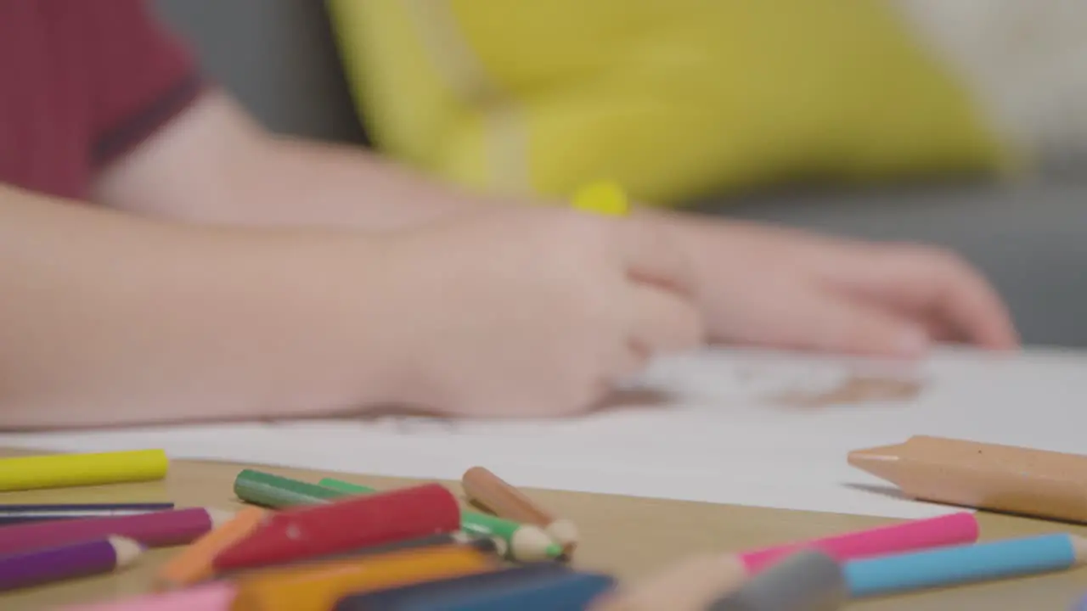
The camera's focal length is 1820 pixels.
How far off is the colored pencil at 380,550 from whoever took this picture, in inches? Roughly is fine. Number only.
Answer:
13
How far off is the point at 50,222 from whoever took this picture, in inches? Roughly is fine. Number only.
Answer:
19
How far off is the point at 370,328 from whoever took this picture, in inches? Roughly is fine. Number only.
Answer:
20
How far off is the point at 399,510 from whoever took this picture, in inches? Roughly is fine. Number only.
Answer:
13
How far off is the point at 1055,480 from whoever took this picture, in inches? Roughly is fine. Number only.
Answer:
15
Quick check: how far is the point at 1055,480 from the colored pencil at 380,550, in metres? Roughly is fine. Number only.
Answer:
0.15
